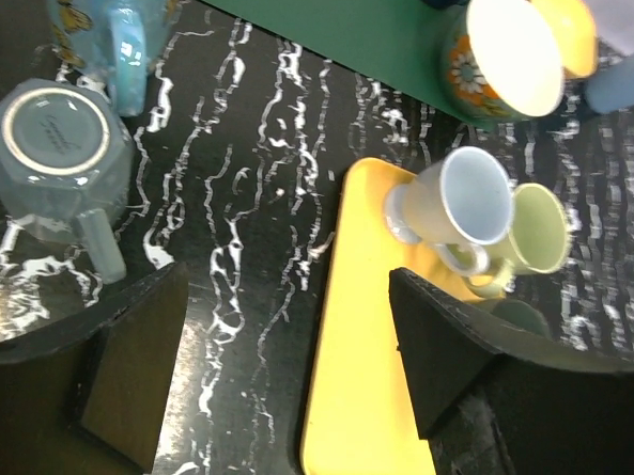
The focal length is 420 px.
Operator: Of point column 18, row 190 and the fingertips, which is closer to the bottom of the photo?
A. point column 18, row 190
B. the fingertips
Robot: B. the fingertips
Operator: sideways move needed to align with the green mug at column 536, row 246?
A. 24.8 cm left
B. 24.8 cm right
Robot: B. 24.8 cm right
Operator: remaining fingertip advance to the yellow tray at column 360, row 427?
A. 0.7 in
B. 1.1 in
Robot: A. 0.7 in
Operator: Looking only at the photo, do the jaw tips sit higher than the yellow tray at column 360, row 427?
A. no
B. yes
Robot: B. yes
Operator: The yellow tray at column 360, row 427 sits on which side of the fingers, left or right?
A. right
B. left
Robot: A. right
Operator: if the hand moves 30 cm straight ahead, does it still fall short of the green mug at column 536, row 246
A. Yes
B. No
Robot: B. No
